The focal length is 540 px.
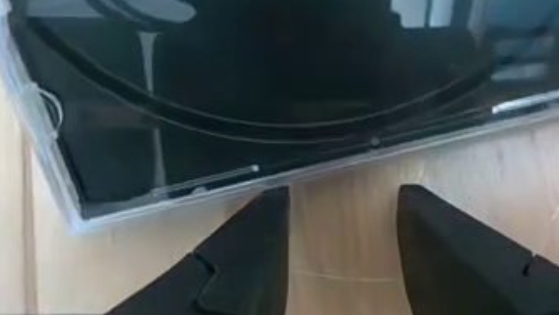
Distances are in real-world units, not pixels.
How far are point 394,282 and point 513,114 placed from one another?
0.124 feet

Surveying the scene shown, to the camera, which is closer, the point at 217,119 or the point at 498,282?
the point at 498,282

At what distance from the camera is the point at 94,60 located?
0.334 ft

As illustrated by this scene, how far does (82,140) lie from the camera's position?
0.10m

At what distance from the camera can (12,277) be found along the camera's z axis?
11.0 cm

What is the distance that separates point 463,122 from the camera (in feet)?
0.33

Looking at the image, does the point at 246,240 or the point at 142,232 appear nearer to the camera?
the point at 246,240

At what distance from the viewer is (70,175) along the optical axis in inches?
4.10

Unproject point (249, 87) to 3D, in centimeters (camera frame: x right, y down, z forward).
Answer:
(-0.6, -1.3, 10.2)

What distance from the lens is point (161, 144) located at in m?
0.10

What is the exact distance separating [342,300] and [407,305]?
0.038ft

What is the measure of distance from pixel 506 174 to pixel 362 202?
2.7cm

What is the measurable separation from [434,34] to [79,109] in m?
0.07

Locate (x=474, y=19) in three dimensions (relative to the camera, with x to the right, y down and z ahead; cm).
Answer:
(3.6, -2.6, 9.8)

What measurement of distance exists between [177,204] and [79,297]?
27 millimetres

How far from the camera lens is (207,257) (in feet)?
0.24

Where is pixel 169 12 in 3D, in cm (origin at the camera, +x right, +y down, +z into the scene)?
(-2.1, -2.8, 10.1)

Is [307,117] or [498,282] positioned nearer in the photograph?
[498,282]

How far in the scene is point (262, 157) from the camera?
10.2cm

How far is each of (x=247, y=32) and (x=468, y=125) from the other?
0.04 m

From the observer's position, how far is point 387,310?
0.10 meters
